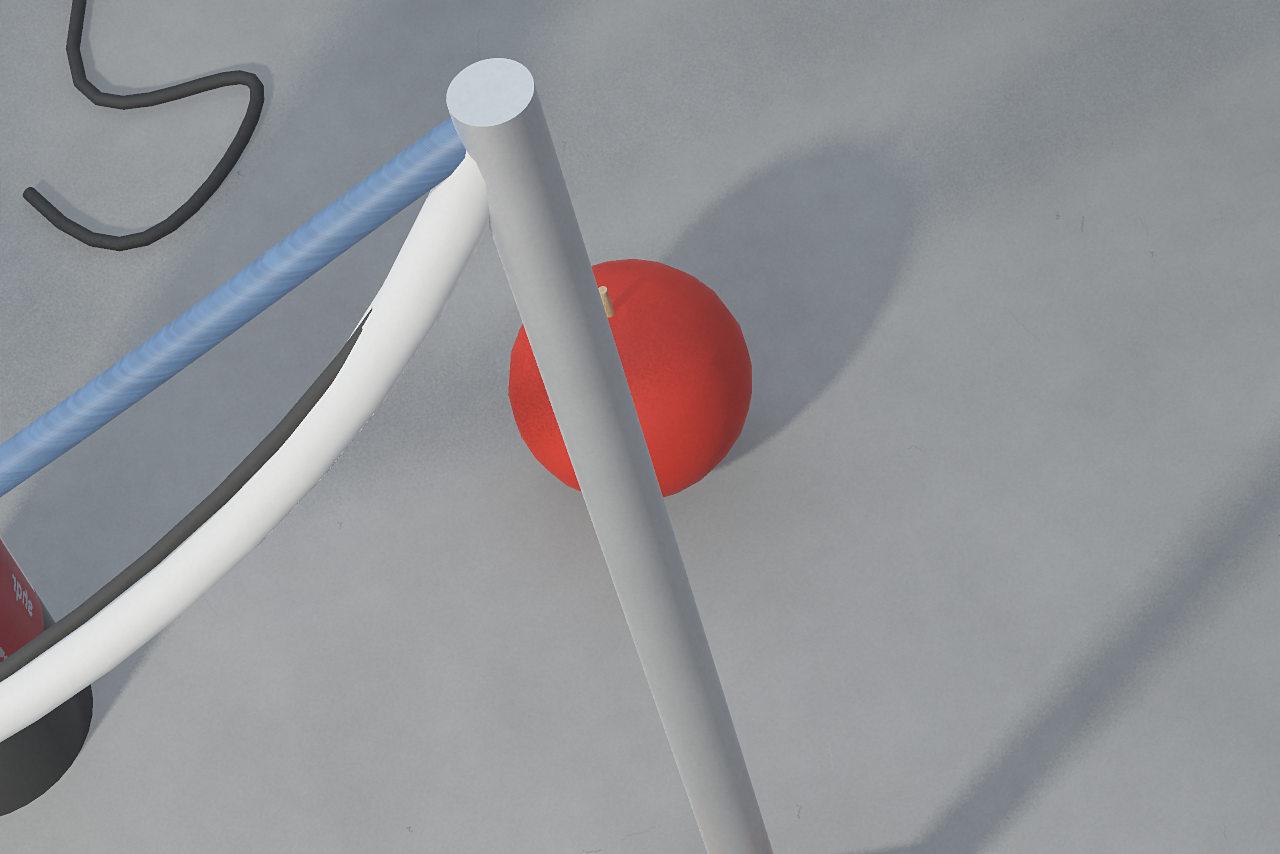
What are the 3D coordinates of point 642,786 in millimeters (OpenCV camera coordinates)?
(1, 92, 774)

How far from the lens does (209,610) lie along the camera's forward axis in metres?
0.829

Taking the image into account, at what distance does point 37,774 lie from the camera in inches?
31.43

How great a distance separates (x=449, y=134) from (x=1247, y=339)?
40.7cm

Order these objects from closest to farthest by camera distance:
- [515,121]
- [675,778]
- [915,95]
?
[515,121] → [675,778] → [915,95]

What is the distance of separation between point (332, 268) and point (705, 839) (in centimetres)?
29.8

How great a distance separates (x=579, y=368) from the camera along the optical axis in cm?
50.4

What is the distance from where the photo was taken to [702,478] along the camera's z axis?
81.0 centimetres

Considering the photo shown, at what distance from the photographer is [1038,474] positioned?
0.807 metres

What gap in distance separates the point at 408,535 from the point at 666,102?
0.535 feet

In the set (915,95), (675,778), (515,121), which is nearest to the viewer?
(515,121)

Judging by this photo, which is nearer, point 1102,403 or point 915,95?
point 1102,403

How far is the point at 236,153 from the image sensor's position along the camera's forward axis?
92.0cm

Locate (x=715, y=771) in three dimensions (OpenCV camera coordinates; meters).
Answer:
(0.015, 0.070, 0.618)

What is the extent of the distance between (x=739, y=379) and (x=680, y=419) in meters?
0.023

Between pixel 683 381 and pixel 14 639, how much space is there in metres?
0.182

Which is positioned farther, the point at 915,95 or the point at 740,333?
the point at 915,95

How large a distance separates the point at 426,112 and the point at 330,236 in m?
0.449

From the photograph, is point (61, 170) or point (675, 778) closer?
point (675, 778)

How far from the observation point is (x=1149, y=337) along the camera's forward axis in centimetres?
82.6

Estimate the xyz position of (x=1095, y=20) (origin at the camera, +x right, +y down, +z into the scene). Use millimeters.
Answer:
(134, -120, 894)

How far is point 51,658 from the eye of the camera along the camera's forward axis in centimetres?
57.0

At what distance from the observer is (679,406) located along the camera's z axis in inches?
30.77
